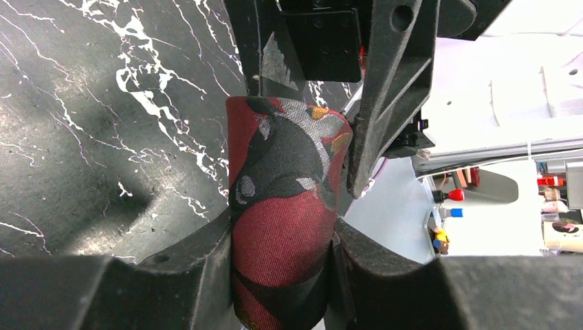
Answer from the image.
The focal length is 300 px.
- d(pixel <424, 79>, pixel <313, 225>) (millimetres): 121
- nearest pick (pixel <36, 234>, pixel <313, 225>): pixel <313, 225>
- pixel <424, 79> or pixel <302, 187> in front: pixel <302, 187>
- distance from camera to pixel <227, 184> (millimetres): 334
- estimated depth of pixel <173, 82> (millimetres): 298
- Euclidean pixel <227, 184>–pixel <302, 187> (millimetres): 259
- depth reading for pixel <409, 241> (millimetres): 711
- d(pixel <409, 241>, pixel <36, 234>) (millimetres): 703
